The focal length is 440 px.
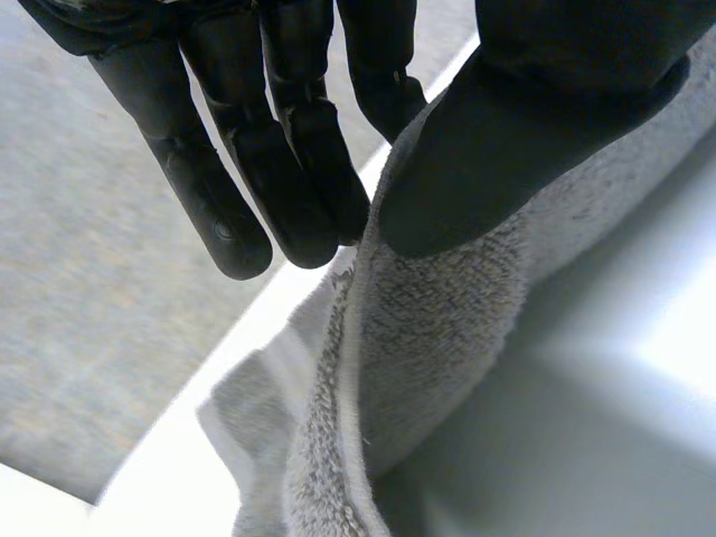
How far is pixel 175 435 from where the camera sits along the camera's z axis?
54.2 centimetres

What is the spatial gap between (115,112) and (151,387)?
0.386 metres

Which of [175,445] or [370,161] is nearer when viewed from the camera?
[175,445]

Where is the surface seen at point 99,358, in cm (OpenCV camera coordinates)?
(-36.1, 12.0, 60.4)

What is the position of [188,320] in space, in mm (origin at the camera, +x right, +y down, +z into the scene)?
(-251, 71, 644)

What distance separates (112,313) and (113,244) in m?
0.096

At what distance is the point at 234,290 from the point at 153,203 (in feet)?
0.549

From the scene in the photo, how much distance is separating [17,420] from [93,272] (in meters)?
0.216

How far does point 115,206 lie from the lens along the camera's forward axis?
0.593 meters

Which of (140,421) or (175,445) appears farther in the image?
(140,421)

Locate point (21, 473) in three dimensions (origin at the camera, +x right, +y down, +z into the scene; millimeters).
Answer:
(-441, 264, 569)

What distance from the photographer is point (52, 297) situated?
575 mm

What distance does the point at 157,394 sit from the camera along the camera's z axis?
63.8 cm

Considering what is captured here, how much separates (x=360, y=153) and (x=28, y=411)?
0.600m

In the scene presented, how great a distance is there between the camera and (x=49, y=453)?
1.945 ft

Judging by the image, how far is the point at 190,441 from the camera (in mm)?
491

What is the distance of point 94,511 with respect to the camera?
1.918ft

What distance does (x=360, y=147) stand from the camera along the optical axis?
720 millimetres

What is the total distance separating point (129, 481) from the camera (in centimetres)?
55.8

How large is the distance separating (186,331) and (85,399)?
159 millimetres
